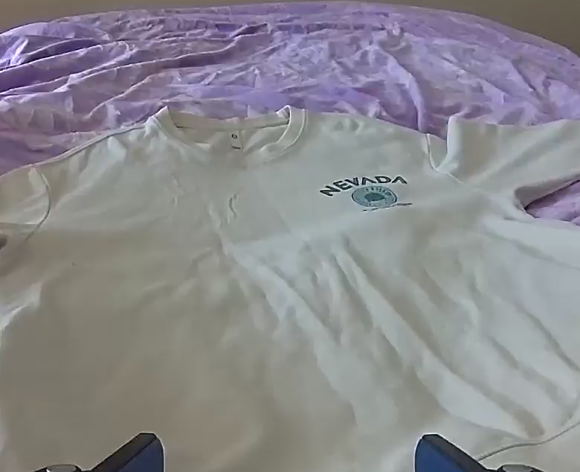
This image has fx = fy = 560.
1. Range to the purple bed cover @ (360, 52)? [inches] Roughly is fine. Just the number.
41
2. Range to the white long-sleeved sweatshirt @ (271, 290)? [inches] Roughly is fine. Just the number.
16
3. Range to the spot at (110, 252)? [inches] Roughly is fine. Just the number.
17
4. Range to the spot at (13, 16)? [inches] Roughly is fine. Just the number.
69
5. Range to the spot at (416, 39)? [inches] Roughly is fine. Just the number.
45
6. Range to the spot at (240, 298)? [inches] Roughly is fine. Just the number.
16
